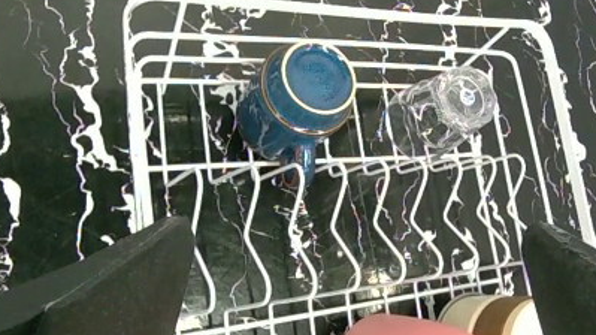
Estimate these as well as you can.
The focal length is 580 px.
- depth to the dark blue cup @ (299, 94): 35.1 centimetres
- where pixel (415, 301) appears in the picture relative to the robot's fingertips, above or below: below
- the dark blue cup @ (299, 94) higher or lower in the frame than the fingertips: higher
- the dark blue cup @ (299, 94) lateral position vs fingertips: 3.9 centimetres to the left
